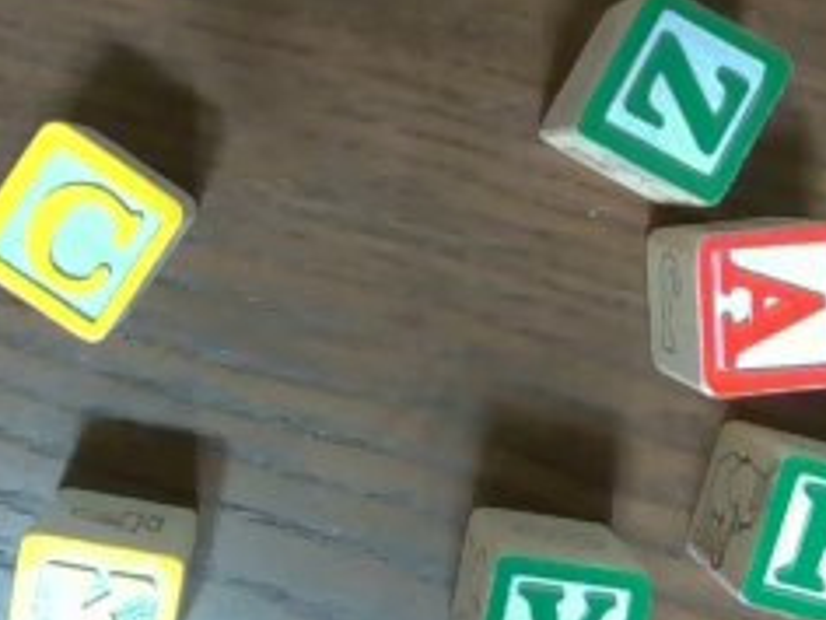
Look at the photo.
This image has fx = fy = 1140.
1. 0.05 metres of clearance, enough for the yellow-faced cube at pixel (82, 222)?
Yes
